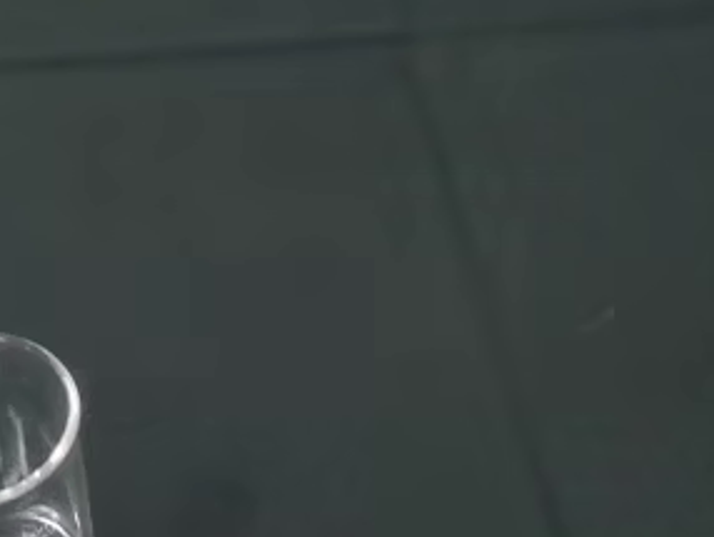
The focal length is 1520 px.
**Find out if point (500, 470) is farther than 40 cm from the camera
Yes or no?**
Yes.

